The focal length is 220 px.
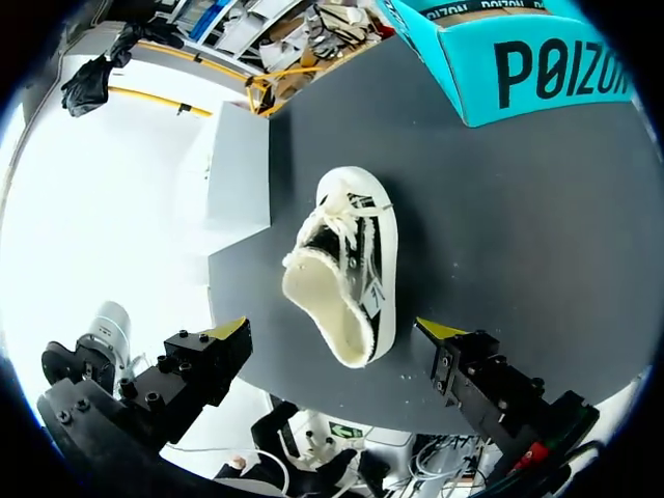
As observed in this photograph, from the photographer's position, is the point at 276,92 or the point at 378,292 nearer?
the point at 378,292

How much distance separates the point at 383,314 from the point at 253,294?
1.084ft

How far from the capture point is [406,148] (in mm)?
265

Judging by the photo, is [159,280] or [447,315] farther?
[159,280]

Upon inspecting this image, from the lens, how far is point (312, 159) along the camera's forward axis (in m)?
0.372

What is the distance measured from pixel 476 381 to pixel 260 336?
0.478m

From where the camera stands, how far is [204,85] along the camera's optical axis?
131.7 centimetres

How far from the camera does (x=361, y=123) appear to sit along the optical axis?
31.0cm

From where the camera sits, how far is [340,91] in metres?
0.341

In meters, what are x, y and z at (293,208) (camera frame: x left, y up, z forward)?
(0.074, 0.070, 0.394)

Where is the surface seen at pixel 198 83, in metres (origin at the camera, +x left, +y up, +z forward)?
(1.199, 1.451, 1.260)

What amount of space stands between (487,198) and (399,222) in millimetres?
116

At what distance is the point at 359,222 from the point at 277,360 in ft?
1.162

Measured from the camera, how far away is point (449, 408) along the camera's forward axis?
19.9 centimetres

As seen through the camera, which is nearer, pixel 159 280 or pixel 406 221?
pixel 406 221

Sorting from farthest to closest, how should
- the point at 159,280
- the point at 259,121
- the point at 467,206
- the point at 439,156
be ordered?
the point at 159,280 > the point at 259,121 > the point at 439,156 > the point at 467,206

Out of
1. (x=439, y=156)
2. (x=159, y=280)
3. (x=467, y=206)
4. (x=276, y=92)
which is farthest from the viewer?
(x=276, y=92)

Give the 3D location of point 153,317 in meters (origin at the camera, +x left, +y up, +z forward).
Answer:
(1.180, -0.469, 1.015)

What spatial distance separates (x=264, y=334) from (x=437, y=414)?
1.240 ft

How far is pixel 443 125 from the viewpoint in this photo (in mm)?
230

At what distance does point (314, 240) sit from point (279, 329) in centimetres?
27.6

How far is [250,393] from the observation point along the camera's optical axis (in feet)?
4.470

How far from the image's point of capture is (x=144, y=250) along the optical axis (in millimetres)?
1032
